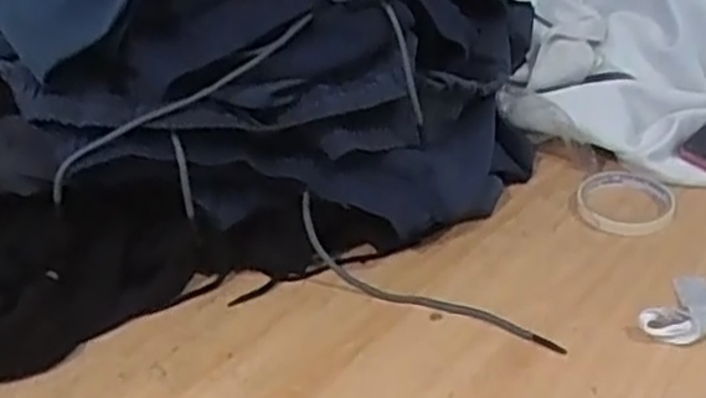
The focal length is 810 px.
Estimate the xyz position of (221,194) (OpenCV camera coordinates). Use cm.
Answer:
(-10.2, -0.4, 65.0)

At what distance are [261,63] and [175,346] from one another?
223mm

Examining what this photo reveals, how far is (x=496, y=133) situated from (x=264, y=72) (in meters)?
0.250

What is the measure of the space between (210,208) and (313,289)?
0.107 metres

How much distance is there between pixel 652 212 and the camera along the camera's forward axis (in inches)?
29.13

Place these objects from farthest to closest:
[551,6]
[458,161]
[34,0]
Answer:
[551,6], [458,161], [34,0]

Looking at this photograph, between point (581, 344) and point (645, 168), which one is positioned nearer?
point (581, 344)

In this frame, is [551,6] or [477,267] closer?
[477,267]

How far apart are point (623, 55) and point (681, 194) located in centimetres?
18.3

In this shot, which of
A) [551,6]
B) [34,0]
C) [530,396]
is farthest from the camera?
[551,6]

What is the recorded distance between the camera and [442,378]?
581mm

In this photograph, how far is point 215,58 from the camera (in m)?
0.624

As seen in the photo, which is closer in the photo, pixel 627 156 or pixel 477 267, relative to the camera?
pixel 477 267

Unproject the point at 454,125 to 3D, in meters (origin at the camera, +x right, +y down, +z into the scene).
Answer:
(0.091, -0.065, 0.719)

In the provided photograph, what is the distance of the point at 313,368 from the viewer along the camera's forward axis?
60.0cm

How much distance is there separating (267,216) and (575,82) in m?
0.364

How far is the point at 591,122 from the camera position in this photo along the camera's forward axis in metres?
0.776

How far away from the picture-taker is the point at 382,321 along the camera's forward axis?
2.095 feet

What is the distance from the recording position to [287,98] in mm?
651

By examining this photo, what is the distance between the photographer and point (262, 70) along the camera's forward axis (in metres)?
0.643

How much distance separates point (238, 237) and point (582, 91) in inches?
15.05

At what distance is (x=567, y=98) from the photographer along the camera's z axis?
0.793 meters

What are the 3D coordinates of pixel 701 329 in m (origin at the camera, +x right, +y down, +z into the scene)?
(0.258, 0.097, 0.588)
